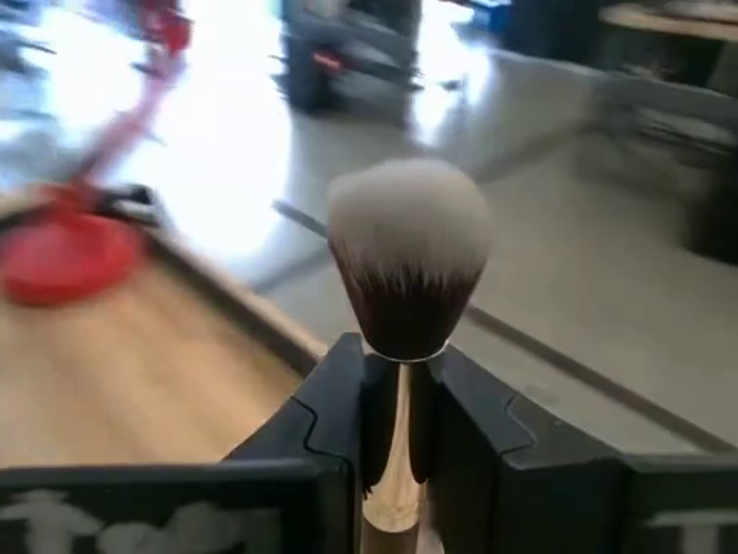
What distance separates the fluffy makeup brush near column 408, row 263 from the spot at column 486, row 88? Use metres. Tell me briefly.
I get 4.39 m.
How much farther away does the spot at column 486, row 88 sit than the fluffy makeup brush near column 408, row 263? Use metres. Tell me briefly.
It's 4.01 m deeper.
depth of the spot at column 239, row 420
Use metres. Tell me briefly.
Maybe 0.40 m.
